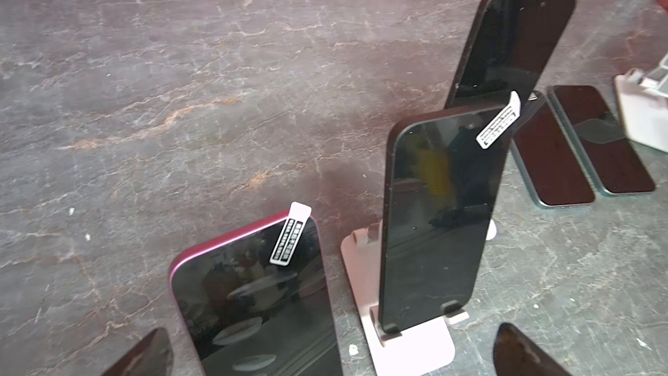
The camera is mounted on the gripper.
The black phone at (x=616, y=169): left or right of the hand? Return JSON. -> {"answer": "right"}
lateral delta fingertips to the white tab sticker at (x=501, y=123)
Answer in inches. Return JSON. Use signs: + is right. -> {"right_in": 3.4}
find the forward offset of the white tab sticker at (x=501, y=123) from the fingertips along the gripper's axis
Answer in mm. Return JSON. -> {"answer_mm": 93}
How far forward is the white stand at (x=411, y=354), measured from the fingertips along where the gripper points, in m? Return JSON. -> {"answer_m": 0.098}
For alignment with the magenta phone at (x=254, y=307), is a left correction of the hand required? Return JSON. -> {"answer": true}
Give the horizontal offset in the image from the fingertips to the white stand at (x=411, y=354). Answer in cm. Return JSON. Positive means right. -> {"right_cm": 6.2}
